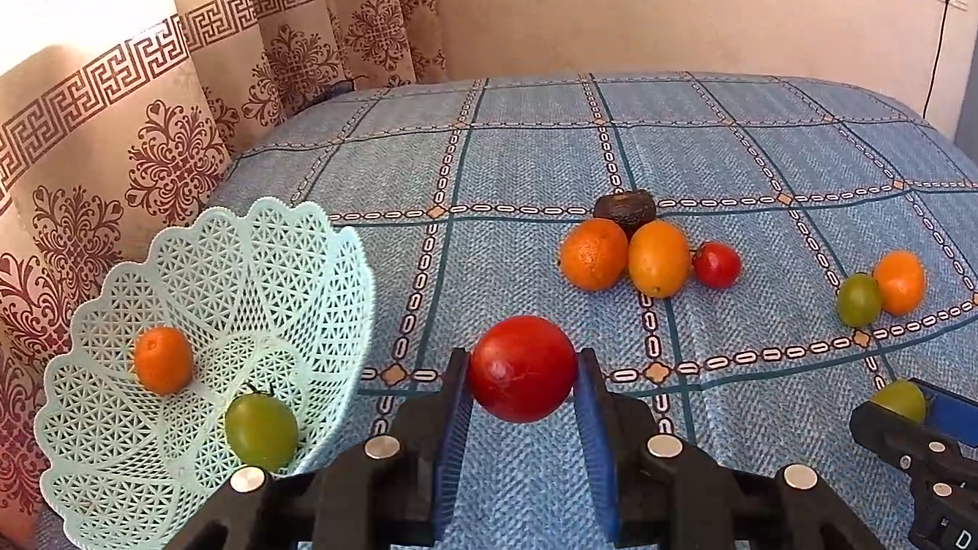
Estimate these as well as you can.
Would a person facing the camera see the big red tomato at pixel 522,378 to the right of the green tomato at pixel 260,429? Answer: no
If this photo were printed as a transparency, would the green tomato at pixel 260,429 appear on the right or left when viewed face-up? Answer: left
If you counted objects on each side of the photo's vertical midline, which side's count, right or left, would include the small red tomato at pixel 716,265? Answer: right
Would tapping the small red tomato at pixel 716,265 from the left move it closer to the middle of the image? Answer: no
